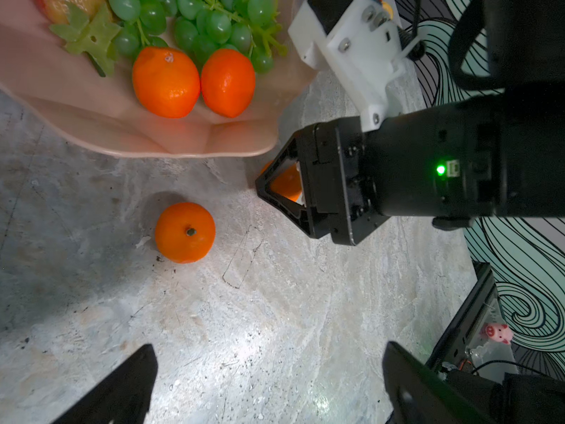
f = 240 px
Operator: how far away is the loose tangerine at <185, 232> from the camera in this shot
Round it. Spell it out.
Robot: Sixteen centimetres
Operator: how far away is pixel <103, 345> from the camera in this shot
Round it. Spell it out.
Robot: Fifteen centimetres
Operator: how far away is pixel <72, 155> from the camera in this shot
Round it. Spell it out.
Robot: Fifteen centimetres
